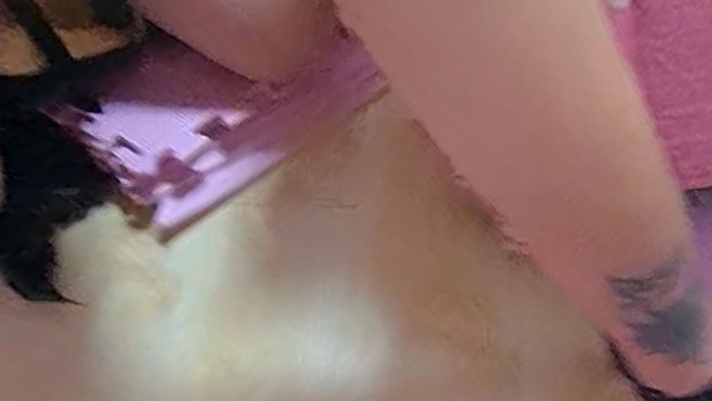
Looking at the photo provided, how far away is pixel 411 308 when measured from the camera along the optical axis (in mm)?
559

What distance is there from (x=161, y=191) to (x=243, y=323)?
0.144m

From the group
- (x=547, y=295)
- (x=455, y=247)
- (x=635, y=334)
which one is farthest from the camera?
(x=455, y=247)

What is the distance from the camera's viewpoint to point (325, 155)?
630 millimetres

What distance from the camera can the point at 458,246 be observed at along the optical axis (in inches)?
22.50

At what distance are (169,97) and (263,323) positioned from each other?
9.06 inches

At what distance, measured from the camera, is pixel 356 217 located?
23.91 inches

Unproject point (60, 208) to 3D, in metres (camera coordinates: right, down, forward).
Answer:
(-0.256, 0.009, 0.606)

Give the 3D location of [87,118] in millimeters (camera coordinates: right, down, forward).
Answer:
(-231, -71, 602)

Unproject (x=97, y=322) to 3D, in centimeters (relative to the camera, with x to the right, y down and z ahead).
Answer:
(-20.9, 10.2, 55.4)

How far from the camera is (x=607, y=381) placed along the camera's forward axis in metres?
0.467

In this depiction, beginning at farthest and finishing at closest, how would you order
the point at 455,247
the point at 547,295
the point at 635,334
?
the point at 455,247 > the point at 547,295 > the point at 635,334

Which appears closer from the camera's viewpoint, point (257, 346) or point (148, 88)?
point (257, 346)

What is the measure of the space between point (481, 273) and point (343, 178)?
16.6cm

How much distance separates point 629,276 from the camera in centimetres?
30.5

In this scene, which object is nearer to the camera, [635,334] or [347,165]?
[635,334]

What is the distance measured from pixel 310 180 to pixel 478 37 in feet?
1.298

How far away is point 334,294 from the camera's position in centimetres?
57.4

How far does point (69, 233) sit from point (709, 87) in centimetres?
54.0

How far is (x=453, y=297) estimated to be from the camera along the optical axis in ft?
1.814

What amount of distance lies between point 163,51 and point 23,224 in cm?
19.2

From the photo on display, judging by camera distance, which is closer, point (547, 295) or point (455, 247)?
point (547, 295)

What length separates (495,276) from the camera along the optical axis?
54.7 cm
